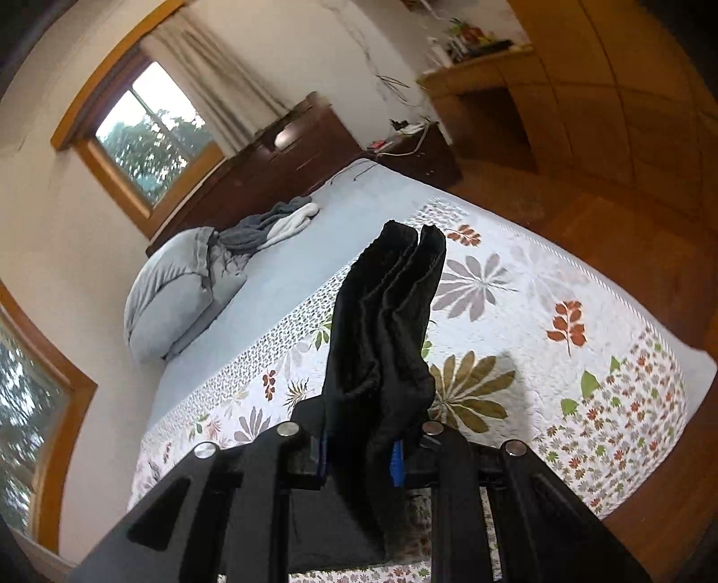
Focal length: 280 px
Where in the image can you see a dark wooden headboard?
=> [269, 166]
